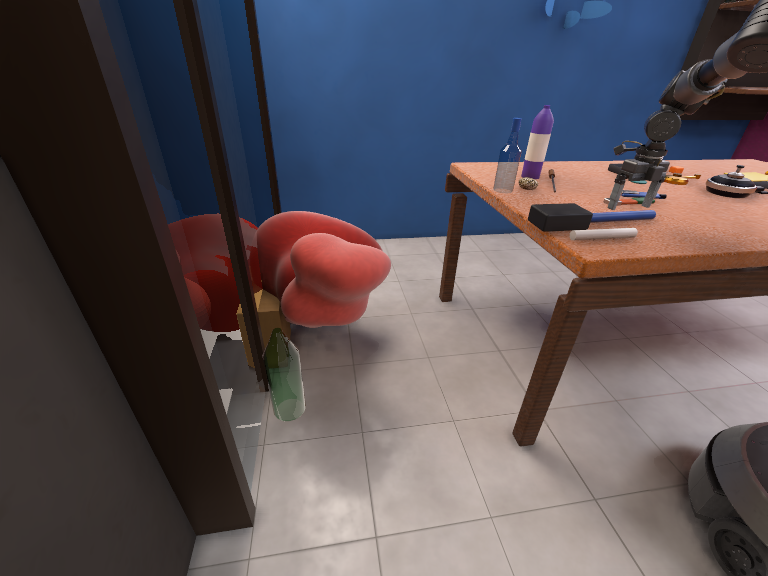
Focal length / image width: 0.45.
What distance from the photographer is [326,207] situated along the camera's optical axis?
2.506 metres

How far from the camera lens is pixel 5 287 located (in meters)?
0.454

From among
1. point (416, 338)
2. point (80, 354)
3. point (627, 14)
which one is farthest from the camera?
point (627, 14)

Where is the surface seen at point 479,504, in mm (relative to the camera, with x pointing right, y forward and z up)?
(288, 1083, -653)

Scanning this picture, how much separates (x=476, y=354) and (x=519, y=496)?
638mm

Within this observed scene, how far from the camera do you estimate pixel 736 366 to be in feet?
5.338

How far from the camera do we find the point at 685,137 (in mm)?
2675

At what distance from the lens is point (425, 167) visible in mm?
2472

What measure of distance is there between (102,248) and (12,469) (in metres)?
0.303

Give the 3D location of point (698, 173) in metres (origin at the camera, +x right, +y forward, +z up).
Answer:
(1.414, 1.614, 0.515)

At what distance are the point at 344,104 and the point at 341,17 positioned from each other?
42.5 centimetres

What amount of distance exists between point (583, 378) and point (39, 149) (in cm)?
177.8

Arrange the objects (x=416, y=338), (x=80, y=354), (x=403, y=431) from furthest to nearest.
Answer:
(x=416, y=338)
(x=403, y=431)
(x=80, y=354)

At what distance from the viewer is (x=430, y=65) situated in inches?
84.79

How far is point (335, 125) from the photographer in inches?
88.22

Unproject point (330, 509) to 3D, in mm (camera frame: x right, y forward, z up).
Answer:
(-158, 1059, -653)

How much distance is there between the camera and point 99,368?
2.054 feet

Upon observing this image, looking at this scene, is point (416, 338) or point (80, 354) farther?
point (416, 338)

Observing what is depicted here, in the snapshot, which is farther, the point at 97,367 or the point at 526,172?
the point at 526,172

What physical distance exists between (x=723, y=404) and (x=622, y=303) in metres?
1.010

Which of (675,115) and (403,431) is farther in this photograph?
(403,431)

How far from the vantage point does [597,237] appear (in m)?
0.938

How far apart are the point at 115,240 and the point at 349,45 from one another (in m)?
1.995
